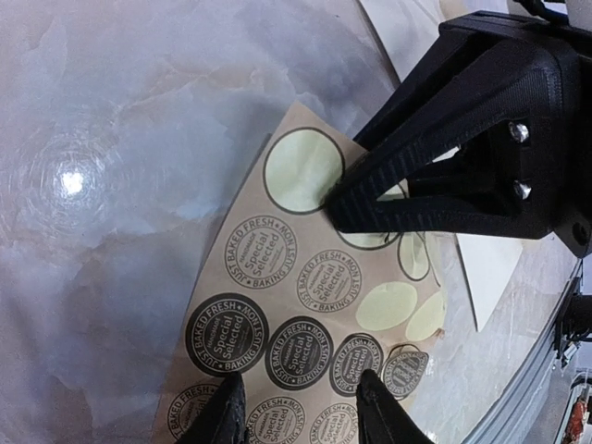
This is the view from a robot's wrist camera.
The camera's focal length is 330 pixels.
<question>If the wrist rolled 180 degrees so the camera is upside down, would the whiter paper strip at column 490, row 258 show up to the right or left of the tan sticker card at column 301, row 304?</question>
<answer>left</answer>
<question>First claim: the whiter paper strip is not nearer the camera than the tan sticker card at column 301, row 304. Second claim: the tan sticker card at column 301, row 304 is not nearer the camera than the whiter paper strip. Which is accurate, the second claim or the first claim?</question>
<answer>the first claim</answer>
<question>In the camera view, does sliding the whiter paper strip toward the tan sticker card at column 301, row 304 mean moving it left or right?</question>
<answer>left</answer>
